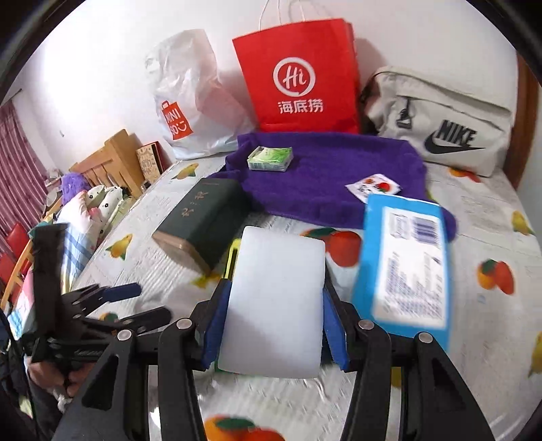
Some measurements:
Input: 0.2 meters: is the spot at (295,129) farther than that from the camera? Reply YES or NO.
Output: YES.
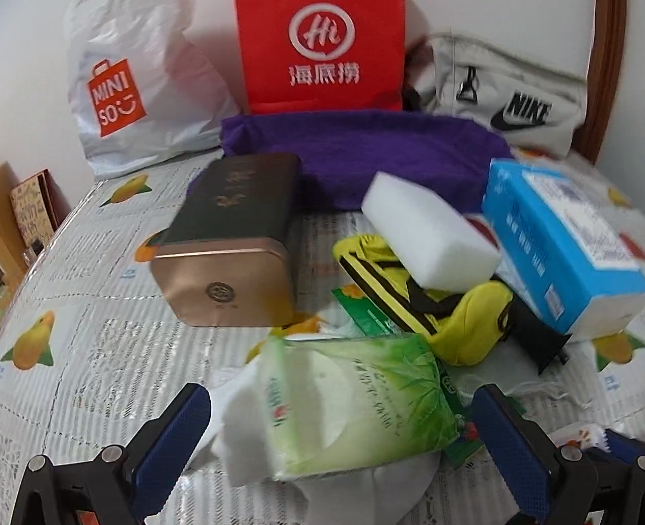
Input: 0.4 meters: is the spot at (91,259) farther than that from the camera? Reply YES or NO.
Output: NO.
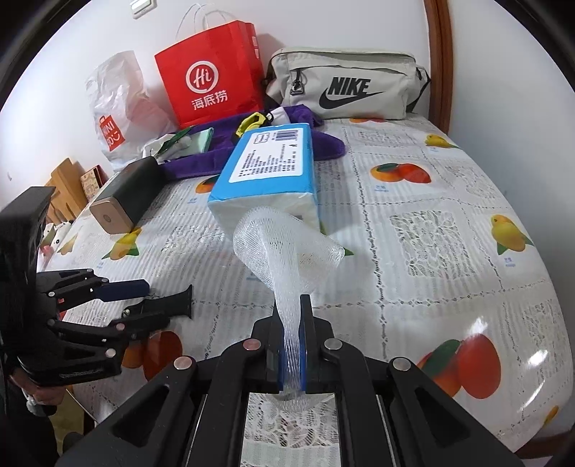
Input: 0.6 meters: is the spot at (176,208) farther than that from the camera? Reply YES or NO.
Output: NO.
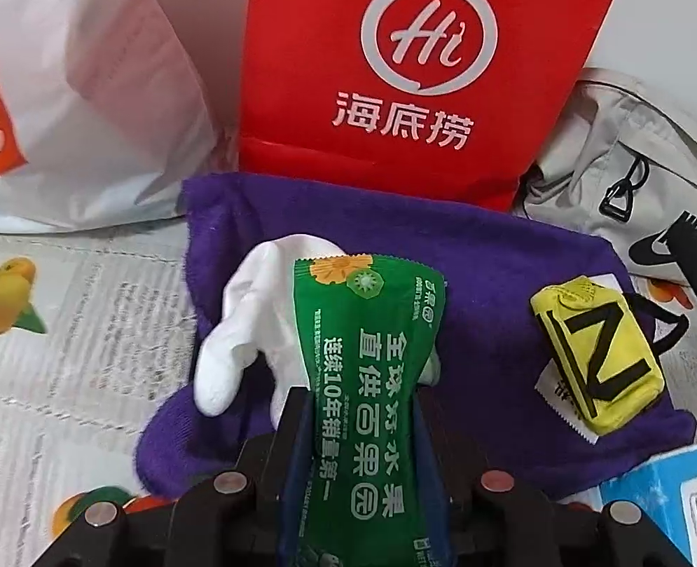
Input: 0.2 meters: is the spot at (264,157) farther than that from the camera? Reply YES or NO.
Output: YES.
